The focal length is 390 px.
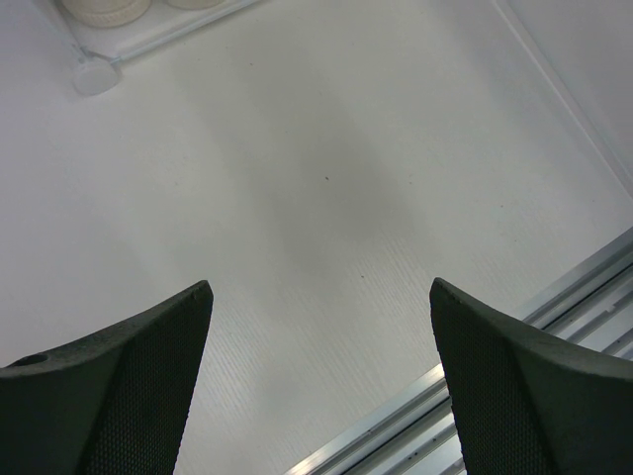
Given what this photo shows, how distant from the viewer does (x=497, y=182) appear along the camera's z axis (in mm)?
387

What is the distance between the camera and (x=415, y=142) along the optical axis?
0.385m

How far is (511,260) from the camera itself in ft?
1.237

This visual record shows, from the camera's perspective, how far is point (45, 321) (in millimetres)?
328

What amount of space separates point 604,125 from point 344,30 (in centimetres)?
29.4

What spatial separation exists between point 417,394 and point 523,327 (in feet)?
0.927

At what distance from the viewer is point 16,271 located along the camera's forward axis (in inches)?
13.06

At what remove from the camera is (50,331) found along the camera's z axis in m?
0.327

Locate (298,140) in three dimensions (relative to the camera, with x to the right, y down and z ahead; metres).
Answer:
(-0.023, -0.096, 0.374)

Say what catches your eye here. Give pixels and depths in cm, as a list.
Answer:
- rail [576,315]: 37.5 cm

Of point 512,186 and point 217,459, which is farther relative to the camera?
point 512,186

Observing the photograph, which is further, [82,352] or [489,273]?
[489,273]

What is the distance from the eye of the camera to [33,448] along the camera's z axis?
0.062 meters

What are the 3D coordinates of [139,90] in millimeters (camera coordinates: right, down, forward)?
(-173, -142, 366)

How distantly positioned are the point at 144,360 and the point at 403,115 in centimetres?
35.5

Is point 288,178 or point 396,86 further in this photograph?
point 396,86

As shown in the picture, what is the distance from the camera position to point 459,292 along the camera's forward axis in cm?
12.6

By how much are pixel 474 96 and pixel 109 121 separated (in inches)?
14.18
